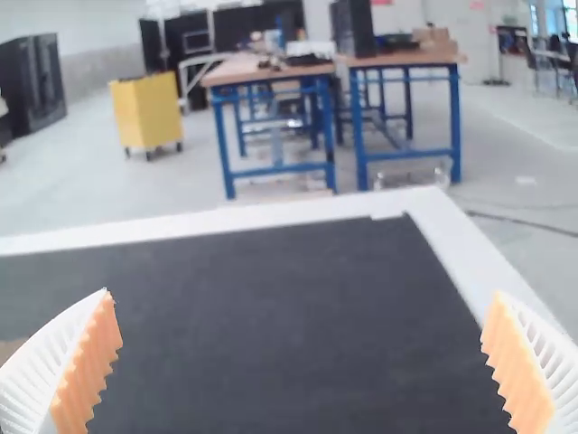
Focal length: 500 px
Checking: how far is pixel (191, 318) from my camera right now? Use metres.
Roughly 0.72 meters.
Tell me how far into the scene pixel (543, 260) sits, measured from the camera. Use metres.
Roughly 2.37 meters.
What's the camera depth reading for pixel (537, 151)? Use metres.
Roughly 4.23 meters.
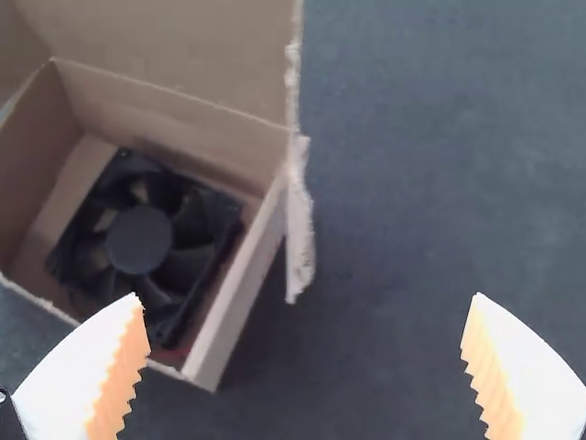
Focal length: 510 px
Checking: how far is pixel (445, 335) from my camera right now? Use metres.
Roughly 0.30 meters.
Tell me how far into the scene pixel (447, 127) sits, measured from the camera. Use metres.
Roughly 0.36 meters.
What's the camera depth reading for pixel (186, 401)? Use metres.
Roughly 0.28 meters.
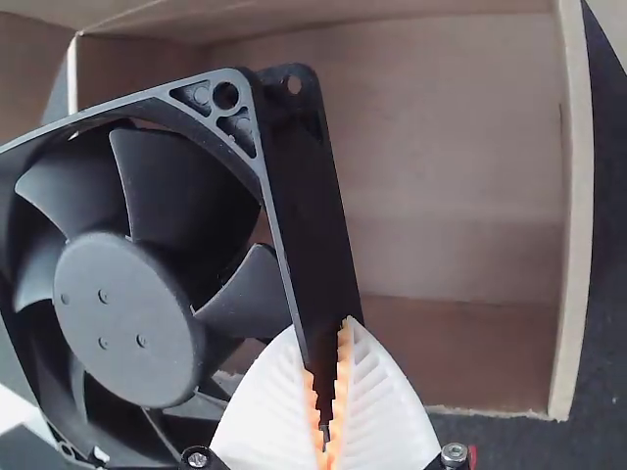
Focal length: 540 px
Checking: how far is pixel (131, 111) from my camera right now? Use metres.
Roughly 0.13 meters.
Tell me how far into the scene pixel (444, 320) sits, measured from the camera. Use metres.
Roughly 0.21 meters.
What's the camera depth reading for pixel (530, 179)? Use metres.
Roughly 0.20 meters.
